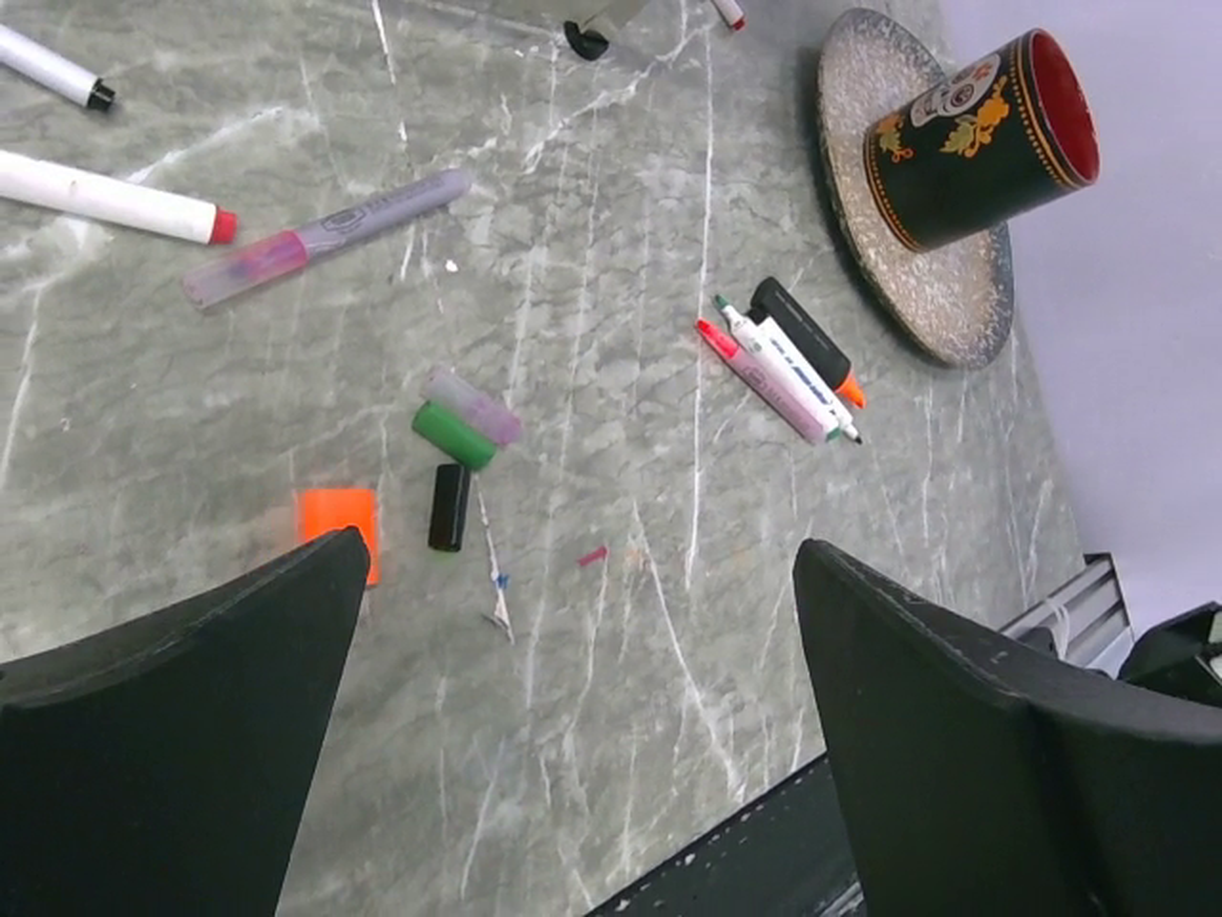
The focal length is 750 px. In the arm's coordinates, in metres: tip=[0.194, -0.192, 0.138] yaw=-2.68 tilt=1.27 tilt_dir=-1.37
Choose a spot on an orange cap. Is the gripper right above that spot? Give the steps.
Orange cap: pixel (325, 511)
Spot straight below the gripper: (337, 601)
Error right in the image ~ -0.013 m
Error up in the image ~ 0.025 m
Image right, in the arm's axes = (cos(yaw), sin(yaw)) = (cos(-2.68), sin(-2.68)) = (-0.895, -0.445)
Image up, in the arm's axes = (-sin(yaw), cos(yaw)) = (0.445, -0.895)
Move = error right * image right + error up * image up = -0.013 * (-0.895, -0.445) + 0.025 * (0.445, -0.895) = (0.023, -0.017) m
Target = tip + move = (0.194, -0.192) + (0.023, -0.017) = (0.217, -0.209) m
Length of the move = sqrt(0.023**2 + (-0.017)**2) = 0.029 m
Lined up (within 0.02 m)? 0.029 >= 0.02, so no
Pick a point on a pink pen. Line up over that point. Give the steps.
Pink pen: pixel (739, 362)
Spot straight below the gripper: (337, 601)
Error right in the image ~ 0.189 m
Error up in the image ~ 0.137 m
Image right, in the arm's axes = (cos(yaw), sin(yaw)) = (cos(-2.68), sin(-2.68)) = (-0.895, -0.445)
Image up, in the arm's axes = (-sin(yaw), cos(yaw)) = (0.445, -0.895)
Move = error right * image right + error up * image up = 0.189 * (-0.895, -0.445) + 0.137 * (0.445, -0.895) = (-0.108, -0.207) m
Target = tip + move = (0.194, -0.192) + (-0.108, -0.207) = (0.086, -0.399) m
Length of the move = sqrt((-0.108)**2 + (-0.207)**2) = 0.233 m
Already lined up (within 0.02 m)? 0.233 >= 0.02, so no
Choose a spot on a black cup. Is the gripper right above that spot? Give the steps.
Black cup: pixel (995, 144)
Spot straight below the gripper: (337, 601)
Error right in the image ~ 0.329 m
Error up in the image ~ 0.295 m
Image right, in the arm's axes = (cos(yaw), sin(yaw)) = (cos(-2.68), sin(-2.68)) = (-0.895, -0.445)
Image up, in the arm's axes = (-sin(yaw), cos(yaw)) = (0.445, -0.895)
Move = error right * image right + error up * image up = 0.329 * (-0.895, -0.445) + 0.295 * (0.445, -0.895) = (-0.163, -0.410) m
Target = tip + move = (0.194, -0.192) + (-0.163, -0.410) = (0.031, -0.602) m
Length of the move = sqrt((-0.163)**2 + (-0.410)**2) = 0.441 m
Lined up (within 0.02 m)? 0.441 >= 0.02, so no
